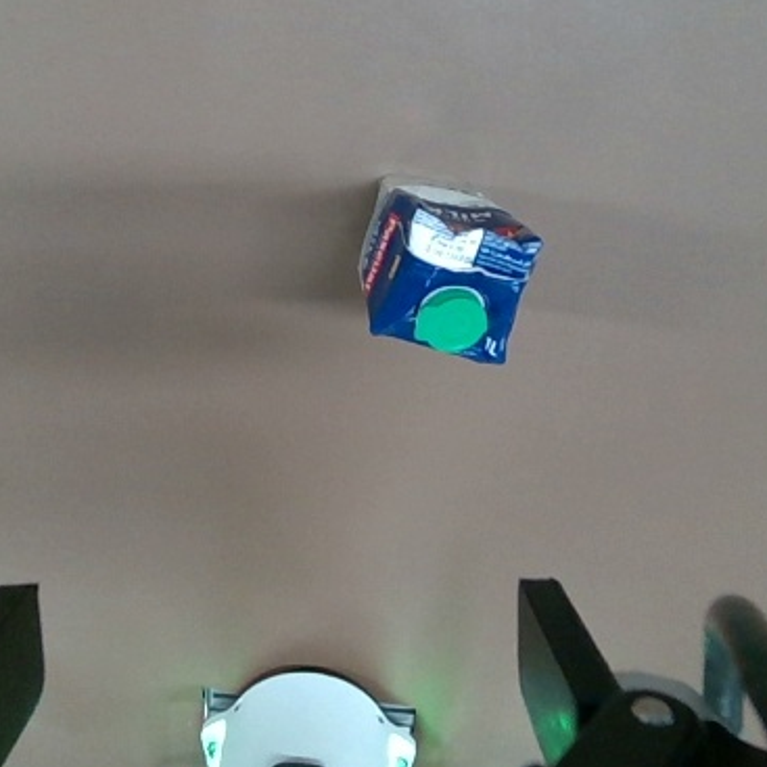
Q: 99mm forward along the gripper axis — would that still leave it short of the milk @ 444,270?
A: yes
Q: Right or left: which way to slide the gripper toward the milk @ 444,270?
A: right
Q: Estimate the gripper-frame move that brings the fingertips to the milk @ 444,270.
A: right by 64mm, up by 48mm, forward by 218mm
